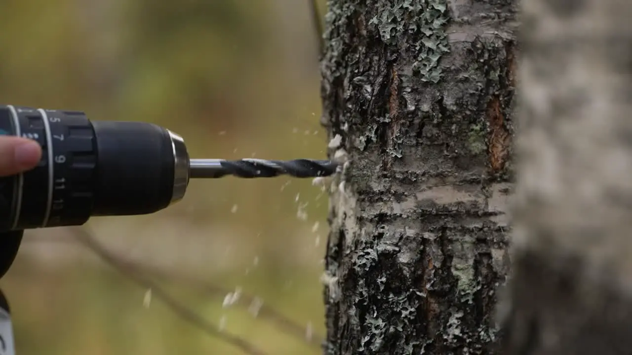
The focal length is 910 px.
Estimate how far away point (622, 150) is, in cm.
28.1
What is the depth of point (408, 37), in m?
0.40
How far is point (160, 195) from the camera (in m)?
0.39
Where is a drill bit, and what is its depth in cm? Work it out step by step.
Location: (259, 168)
Endpoints: (189, 168), (335, 168)
Apparent size = 335 - 189 = 146 px
Real size ≈ 6.8 cm
Depth = focal length · real size / apparent size = 910 · 6.8 / 146 = 42.4 cm
